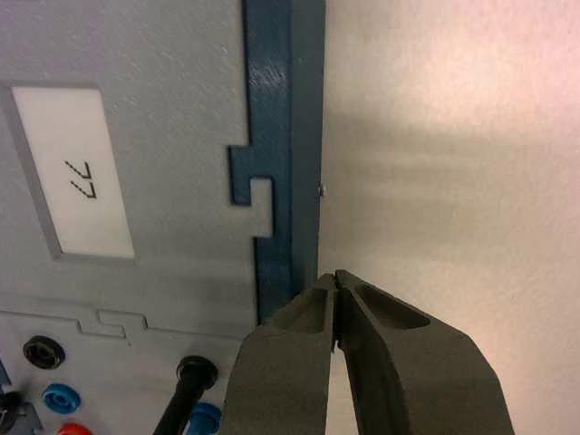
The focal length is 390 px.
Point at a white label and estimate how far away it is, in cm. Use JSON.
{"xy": [62, 112], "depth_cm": 9.6}
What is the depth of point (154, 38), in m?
0.085
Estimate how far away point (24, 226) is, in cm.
11.3
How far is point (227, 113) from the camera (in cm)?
9.0
